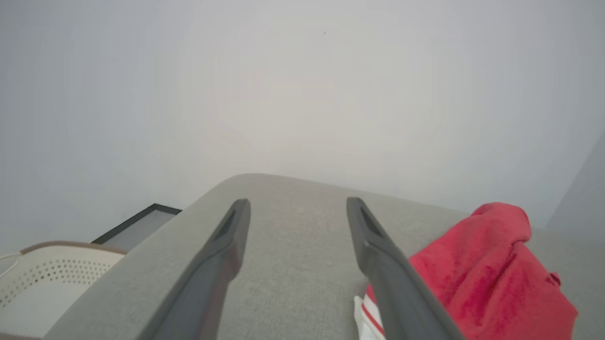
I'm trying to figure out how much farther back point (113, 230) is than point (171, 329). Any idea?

Depth difference is 83.6 centimetres.

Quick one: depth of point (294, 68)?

68.4 centimetres, roughly.

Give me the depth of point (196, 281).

6.4 centimetres from the camera.

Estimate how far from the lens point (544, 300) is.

Roughly 22.0 centimetres from the viewpoint.

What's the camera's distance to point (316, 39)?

64.2 centimetres from the camera.

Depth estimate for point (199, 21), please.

Depth: 68.6 centimetres.

